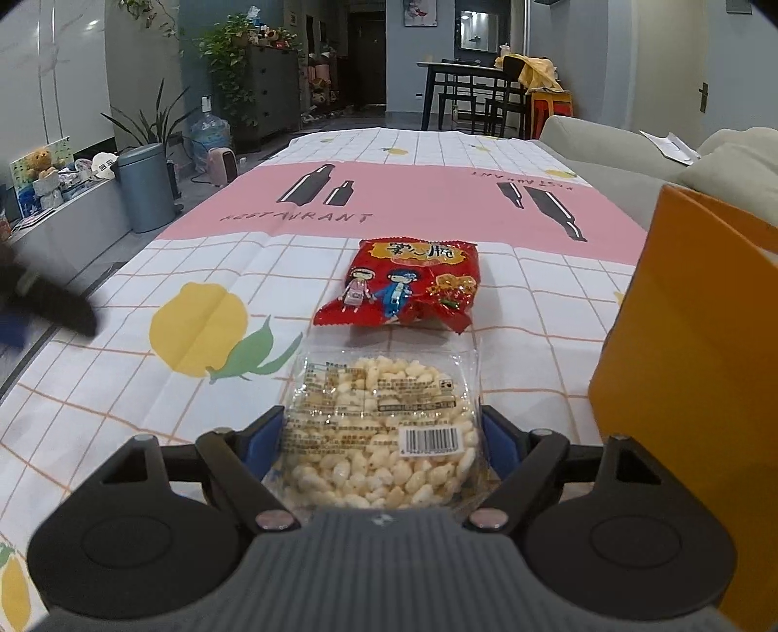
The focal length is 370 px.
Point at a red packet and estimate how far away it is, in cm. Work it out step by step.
Pixel: (398, 279)
Endpoints: (345, 280), (477, 287)
Span in pixels = sqrt((477 - 345)**2 + (287 - 280)**2) = 132 px
Physical span ~ 7.5 cm
Depth = focal length * physical span / span in pixels = 370 * 7.5 / 132 = 21.0 cm
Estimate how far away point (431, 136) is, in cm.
76.4
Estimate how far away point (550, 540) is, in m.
0.05
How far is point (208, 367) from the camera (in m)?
0.19
